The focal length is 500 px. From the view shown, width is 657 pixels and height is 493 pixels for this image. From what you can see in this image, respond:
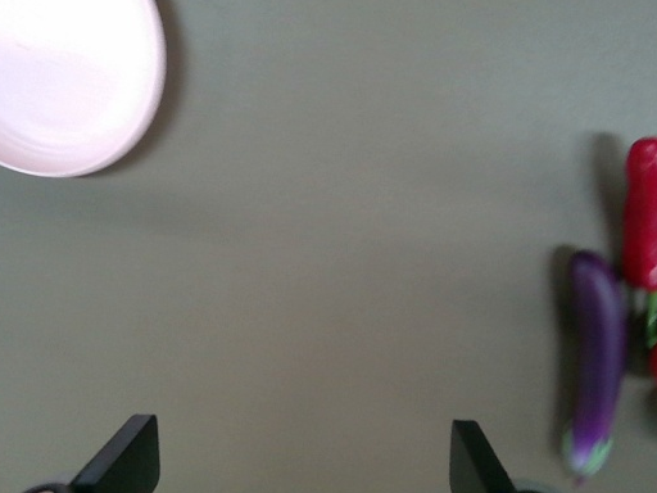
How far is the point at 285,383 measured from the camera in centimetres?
47.5

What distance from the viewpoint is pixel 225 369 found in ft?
1.55

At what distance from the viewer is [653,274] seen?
0.38 m

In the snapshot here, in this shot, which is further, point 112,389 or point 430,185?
point 112,389

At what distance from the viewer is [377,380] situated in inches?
18.54

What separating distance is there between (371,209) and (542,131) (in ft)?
0.49

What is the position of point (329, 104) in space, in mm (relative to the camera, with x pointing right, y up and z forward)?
(1, 113, 400)

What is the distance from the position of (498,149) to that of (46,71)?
1.198ft

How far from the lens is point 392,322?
1.486 feet

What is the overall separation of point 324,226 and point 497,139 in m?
0.16

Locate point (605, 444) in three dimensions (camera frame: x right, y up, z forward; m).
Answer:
(0.249, -0.178, 0.435)

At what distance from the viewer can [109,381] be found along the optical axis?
1.585ft

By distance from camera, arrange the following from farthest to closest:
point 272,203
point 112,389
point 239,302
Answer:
1. point 112,389
2. point 239,302
3. point 272,203

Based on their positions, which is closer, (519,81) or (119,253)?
(519,81)

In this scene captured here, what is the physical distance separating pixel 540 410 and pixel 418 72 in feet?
1.10

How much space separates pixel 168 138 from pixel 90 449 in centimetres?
33.4

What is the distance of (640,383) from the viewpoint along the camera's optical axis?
0.46 meters

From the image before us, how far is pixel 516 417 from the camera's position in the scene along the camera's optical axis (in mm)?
476

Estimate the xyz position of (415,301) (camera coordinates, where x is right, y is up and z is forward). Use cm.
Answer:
(7.8, -4.9, 44.6)

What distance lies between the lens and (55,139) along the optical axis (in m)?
0.41

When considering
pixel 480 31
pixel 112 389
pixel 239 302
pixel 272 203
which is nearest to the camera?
pixel 480 31

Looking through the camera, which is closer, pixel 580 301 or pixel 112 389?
pixel 580 301

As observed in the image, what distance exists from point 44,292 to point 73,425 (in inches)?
5.74
